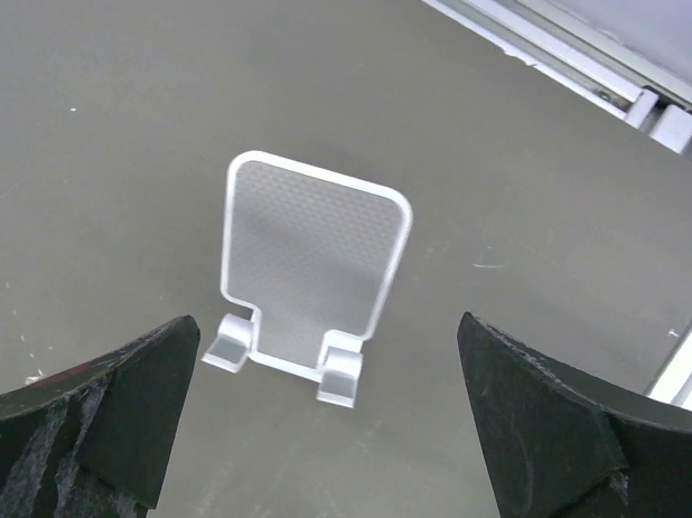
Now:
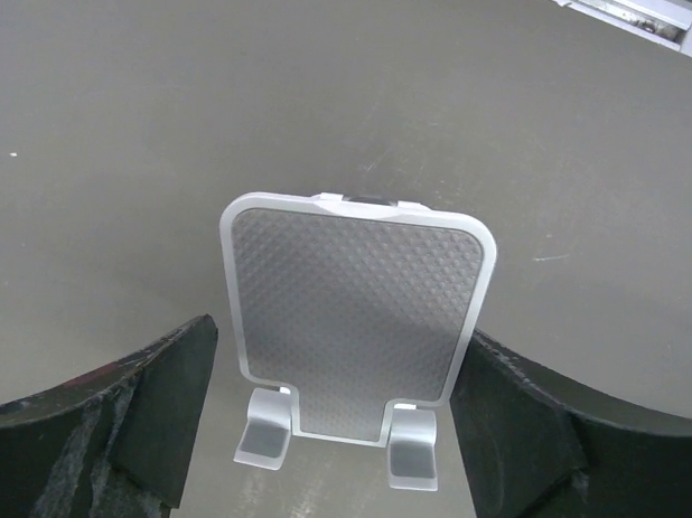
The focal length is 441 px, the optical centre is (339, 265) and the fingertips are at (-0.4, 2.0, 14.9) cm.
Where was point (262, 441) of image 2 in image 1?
[227, 351]
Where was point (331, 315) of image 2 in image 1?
[294, 252]
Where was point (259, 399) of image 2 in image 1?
[229, 322]
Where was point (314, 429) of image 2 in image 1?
[267, 348]
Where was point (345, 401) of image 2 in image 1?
[294, 326]
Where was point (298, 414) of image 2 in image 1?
[257, 335]
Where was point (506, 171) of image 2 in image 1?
[463, 189]
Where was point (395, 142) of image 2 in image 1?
[374, 152]
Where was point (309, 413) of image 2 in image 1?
[266, 334]
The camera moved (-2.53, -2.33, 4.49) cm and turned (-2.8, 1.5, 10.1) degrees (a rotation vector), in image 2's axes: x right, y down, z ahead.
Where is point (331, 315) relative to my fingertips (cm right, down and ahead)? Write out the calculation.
Match in image 1: (294, 252)
Lens distortion: small
With the camera's turn undone = (294, 252) rotated by (2.8, -1.5, -10.1) degrees = (279, 240)
Shift in y = 240 − 315 = -75 px
Pixels from centre = 240 − 265 = -25 px
Depth = (focal length × move down − pixels from centre × move ahead) / shift = (441 × (-2.33) − (-25) × 4.49) / (-75) = (-1027.53 − (-112.25)) / (-75) = -915.28 / (-75) = 12.2 cm
Right of the camera = (x − centre x) × depth / focal length = (331 − 339) × 12.2 / 441 = -0.2 cm
Down from the camera = (y − centre y) × depth / focal length = (315 − 265) × 12.2 / 441 = 1.4 cm
From the fingertips = (right, down, depth) − fingertips = (-0.2, 1.4, 12.2) − (-0.4, 2.0, 14.9) = (0.2, -0.6, -2.7) cm
Would closing now pinch that exact spot? no
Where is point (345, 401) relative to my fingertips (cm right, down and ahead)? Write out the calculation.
Match in image 1: (294, 326)
Lens distortion: small
With the camera's turn undone = (294, 326) rotated by (2.8, -1.5, -10.1) degrees = (292, 312)
Shift in y = 312 − 401 = -89 px
Pixels from centre = 312 − 265 = 47 px
Depth = (focal length × move down − pixels from centre × move ahead) / shift = (441 × (-2.33) − 47 × 4.49) / (-89) = (-1027.53 − 211.03) / (-89) = -1238.56 / (-89) = 13.9 cm
Right of the camera = (x − centre x) × depth / focal length = (345 − 339) × 13.9 / 441 = 0.2 cm
Down from the camera = (y − centre y) × depth / focal length = (401 − 265) × 13.9 / 441 = 4.3 cm
From the fingertips = (right, down, depth) − fingertips = (0.2, 4.3, 13.9) − (-0.4, 2.0, 14.9) = (0.6, 2.3, -1.0) cm
Would closing now pinch that exact spot? yes
